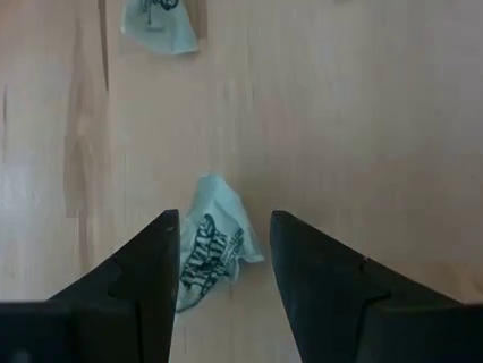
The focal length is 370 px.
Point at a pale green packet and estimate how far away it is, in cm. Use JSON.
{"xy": [155, 18], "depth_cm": 13.3}
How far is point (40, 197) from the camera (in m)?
0.157
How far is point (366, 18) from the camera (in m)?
0.115
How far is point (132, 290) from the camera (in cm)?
6.2
